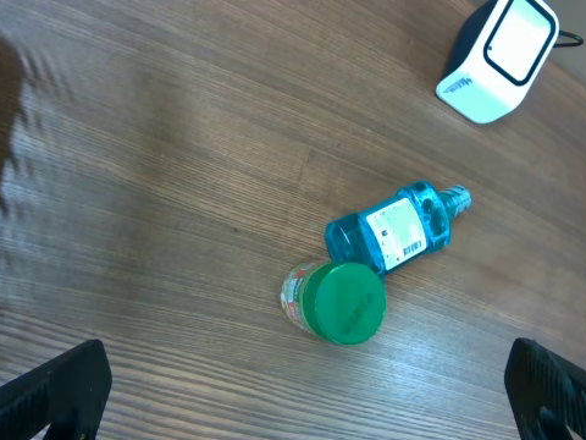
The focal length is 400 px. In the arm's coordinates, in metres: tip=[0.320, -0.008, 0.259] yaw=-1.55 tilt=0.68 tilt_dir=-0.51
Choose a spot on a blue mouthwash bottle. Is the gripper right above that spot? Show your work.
Blue mouthwash bottle: pixel (397, 231)
Going straight down, the gripper lands at: (189, 292)
Offset right in the image ≈ 0.194 m
Offset up in the image ≈ 0.059 m
Image right, in the arm's axes = (cos(yaw), sin(yaw)) = (cos(-1.55), sin(-1.55)) = (0.021, -1.000)
Image up, in the arm's axes = (-sin(yaw), cos(yaw)) = (1.000, 0.021)
Move = offset right × image right + offset up × image up = 0.194 × (0.021, -1.000) + 0.059 × (1.000, 0.021) = (0.063, -0.193) m
Target = tip + move = (0.320, -0.008) + (0.063, -0.193) = (0.383, -0.201) m
Distance to move = √(0.063² + (-0.193)²) = 0.203 m
Lined up (within 0.02 m)? 0.203 ≥ 0.02, so no
